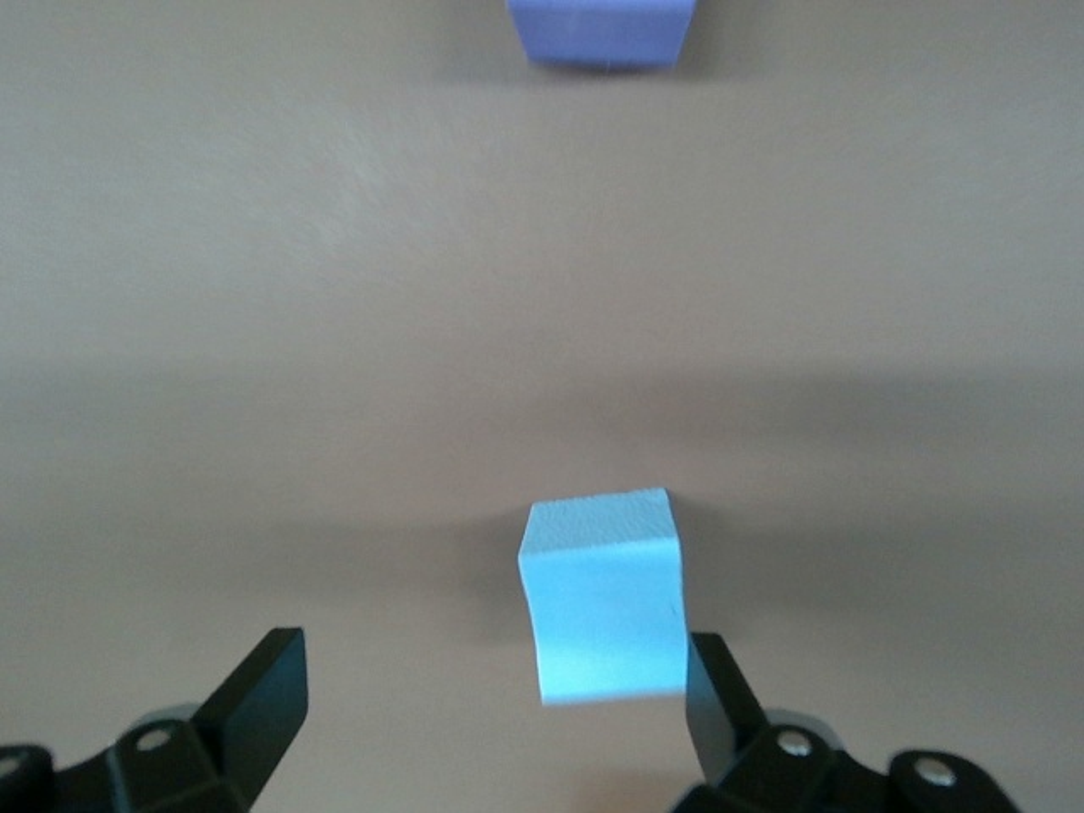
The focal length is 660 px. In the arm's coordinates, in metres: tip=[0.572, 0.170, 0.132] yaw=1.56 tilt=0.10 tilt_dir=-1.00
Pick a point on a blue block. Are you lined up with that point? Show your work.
Blue block: at (600, 558)
Going straight down, the gripper lands at: (544, 491)
Gap right in the picture ~ 0.025 m
Gap up in the picture ~ -0.005 m
Picture right, in the arm's axes = (cos(yaw), sin(yaw)) = (cos(1.56), sin(1.56)) = (0.011, 1.000)
Picture up, in the arm's axes = (-sin(yaw), cos(yaw)) = (-1.000, 0.011)
Move = gap right * picture right + gap up * picture up = 0.025 * (0.011, 1.000) + (-0.005) * (-1.000, 0.011) = (0.005, 0.025) m
New position = tip + move = (0.572, 0.170) + (0.005, 0.025) = (0.577, 0.195) m
Distance to move = sqrt(0.005**2 + 0.025**2) = 0.025 m
Lined up (within 0.02 m)? 0.025 >= 0.02, so no
